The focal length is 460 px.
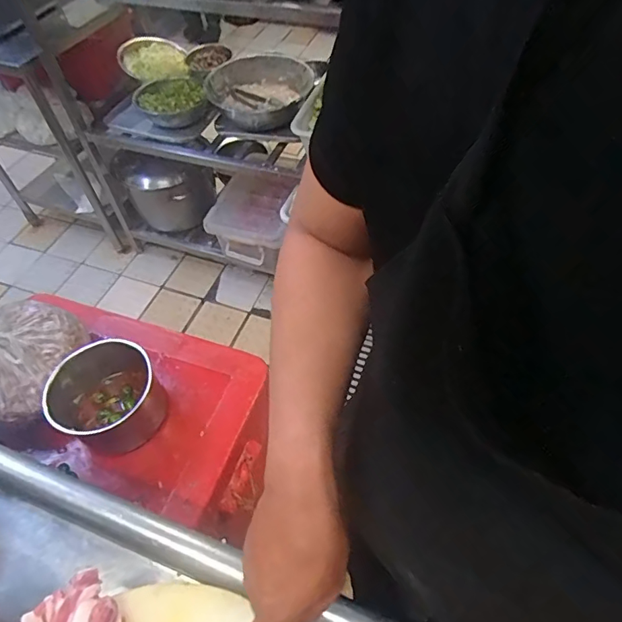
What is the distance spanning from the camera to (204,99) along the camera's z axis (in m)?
1.478

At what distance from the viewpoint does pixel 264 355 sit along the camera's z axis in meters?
1.628

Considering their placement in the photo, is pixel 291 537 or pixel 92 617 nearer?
pixel 291 537

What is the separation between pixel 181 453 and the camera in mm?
888

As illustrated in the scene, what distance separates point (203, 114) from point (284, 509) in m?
1.410

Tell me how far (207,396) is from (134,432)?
15.6cm

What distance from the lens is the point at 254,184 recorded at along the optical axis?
166.1cm

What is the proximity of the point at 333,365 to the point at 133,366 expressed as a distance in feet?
2.307

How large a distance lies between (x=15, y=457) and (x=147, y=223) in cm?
131.0

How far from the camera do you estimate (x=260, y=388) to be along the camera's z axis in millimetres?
981

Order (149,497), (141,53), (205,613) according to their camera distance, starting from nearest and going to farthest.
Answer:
(205,613) → (149,497) → (141,53)

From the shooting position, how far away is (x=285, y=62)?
1.540m

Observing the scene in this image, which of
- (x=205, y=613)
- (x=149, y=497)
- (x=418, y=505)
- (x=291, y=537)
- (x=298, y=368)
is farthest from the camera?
(x=149, y=497)

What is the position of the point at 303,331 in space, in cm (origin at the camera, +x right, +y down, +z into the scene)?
(-0.7, 1.8, 40.6)

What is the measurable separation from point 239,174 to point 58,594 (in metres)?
1.417

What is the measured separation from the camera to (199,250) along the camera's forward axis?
1856 mm

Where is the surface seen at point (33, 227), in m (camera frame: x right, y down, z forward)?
(-1.208, -0.362, 2.009)

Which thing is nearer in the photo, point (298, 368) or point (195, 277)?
point (298, 368)

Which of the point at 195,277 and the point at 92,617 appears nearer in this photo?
the point at 92,617

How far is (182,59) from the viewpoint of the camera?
1.628 metres

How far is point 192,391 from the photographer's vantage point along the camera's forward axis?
97.1 centimetres

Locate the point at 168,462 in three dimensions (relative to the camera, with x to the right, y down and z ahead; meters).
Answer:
(-0.270, 0.288, 0.875)

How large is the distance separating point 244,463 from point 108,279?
121.5 cm
